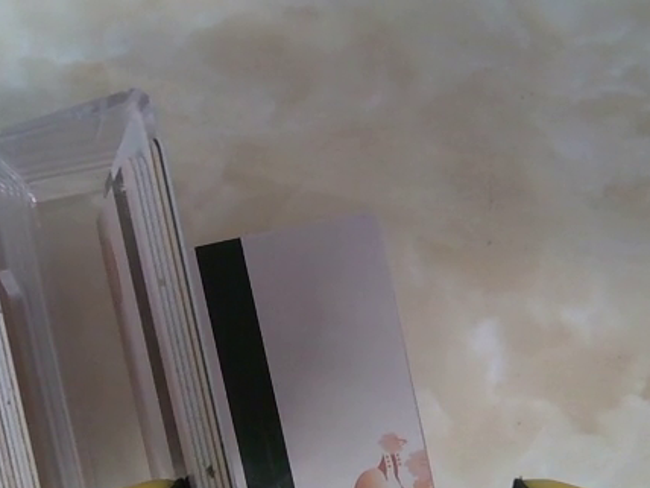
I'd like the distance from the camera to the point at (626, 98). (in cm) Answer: 15.4 centimeters, roughly.
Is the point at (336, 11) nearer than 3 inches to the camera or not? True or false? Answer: false
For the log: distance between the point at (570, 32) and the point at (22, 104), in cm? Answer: roughly 14.7 centimeters
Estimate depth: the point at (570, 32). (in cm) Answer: Close to 15.5 centimeters.
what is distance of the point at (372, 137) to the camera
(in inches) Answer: 6.2 inches.
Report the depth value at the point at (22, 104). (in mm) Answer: Maybe 166 millimeters.
